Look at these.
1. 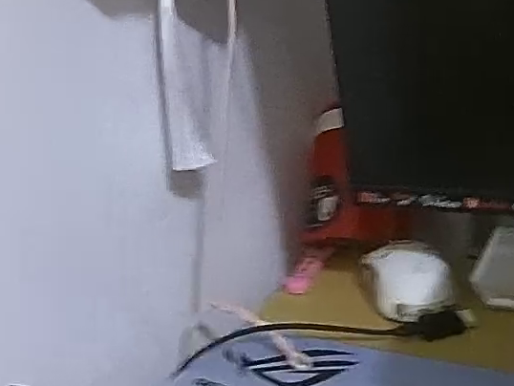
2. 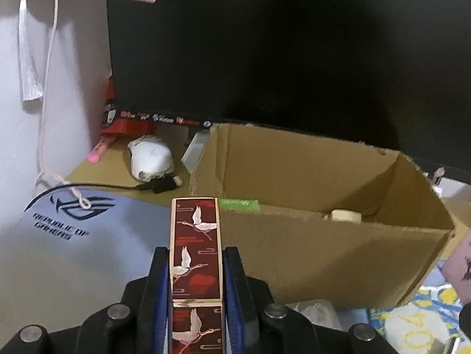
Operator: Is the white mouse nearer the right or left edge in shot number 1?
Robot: Right.
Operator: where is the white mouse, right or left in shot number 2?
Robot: Left.
